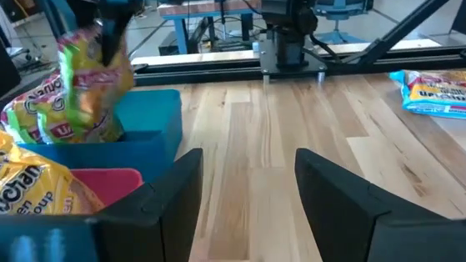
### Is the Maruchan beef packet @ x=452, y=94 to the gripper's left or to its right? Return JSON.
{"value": "right"}

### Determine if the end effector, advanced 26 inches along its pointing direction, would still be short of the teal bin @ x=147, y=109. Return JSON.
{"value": false}

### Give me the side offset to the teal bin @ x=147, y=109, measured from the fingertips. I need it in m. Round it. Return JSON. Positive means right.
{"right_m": -0.13}

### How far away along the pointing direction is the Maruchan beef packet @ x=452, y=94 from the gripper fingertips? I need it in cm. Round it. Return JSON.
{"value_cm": 28}

